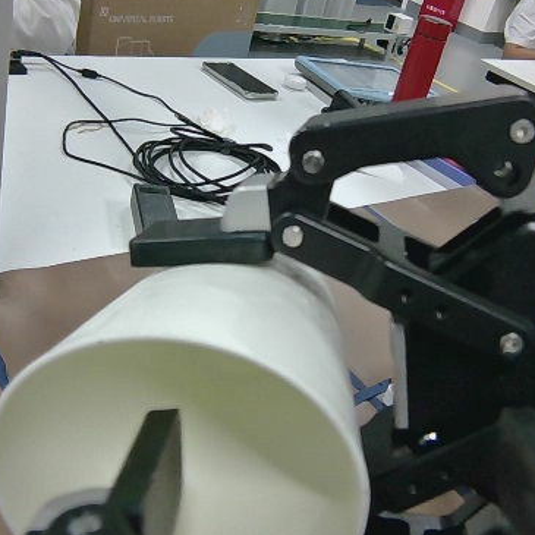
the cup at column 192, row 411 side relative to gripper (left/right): left
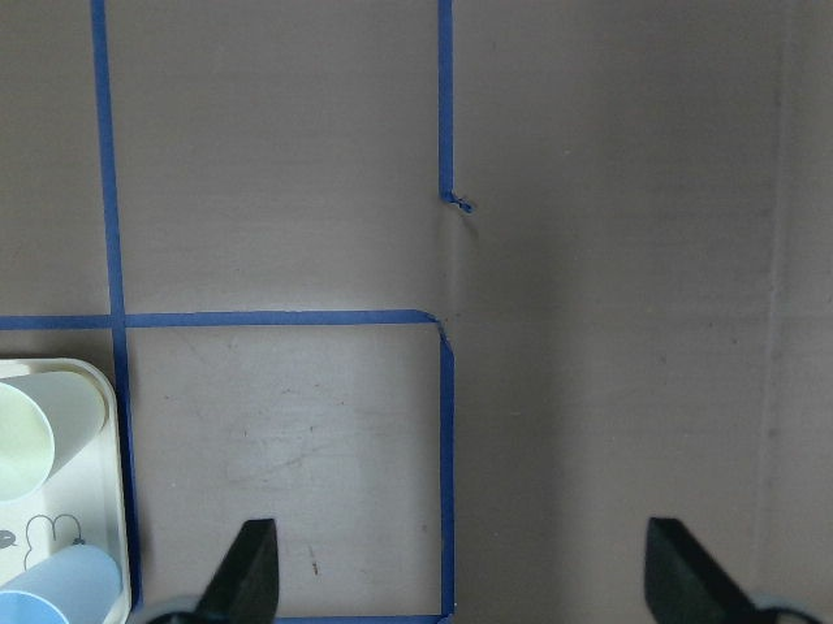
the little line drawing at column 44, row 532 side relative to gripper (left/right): left
